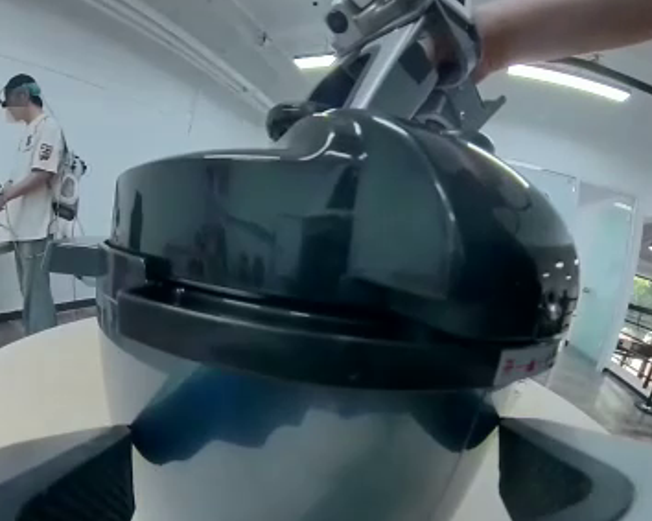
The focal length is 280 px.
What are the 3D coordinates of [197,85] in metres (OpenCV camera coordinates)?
(-1.653, -2.318, 3.208)

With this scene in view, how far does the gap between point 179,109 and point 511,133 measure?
168.01 inches

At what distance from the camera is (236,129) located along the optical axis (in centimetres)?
399.0

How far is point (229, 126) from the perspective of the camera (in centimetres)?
384.9

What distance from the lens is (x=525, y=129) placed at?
10.325 feet

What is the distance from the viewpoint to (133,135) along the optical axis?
8.537 ft

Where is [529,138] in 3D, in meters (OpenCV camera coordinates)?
(2.708, -1.722, 3.141)

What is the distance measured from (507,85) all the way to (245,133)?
3.88 meters

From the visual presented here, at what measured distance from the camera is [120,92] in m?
2.34

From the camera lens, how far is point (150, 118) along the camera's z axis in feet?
8.97

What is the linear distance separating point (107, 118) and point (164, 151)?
2.601 feet

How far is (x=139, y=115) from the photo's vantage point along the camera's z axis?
8.528ft

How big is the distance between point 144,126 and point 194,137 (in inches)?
28.66

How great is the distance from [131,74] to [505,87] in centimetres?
457.5

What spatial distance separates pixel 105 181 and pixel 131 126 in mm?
667

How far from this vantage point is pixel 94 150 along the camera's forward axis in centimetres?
224.3

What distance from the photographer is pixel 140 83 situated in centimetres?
251.4

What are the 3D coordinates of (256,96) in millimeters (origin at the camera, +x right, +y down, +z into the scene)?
(-947, -2282, 3572)
